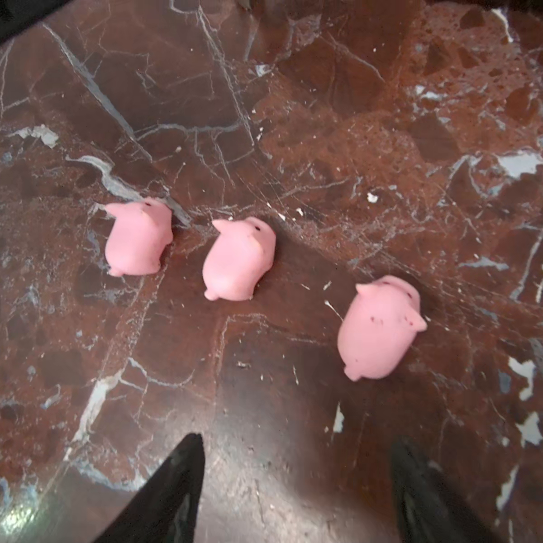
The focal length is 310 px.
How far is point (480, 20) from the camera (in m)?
0.19
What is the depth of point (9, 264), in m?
0.22
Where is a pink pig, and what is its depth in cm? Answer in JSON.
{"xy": [381, 325], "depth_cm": 13.3}
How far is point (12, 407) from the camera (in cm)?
19.0
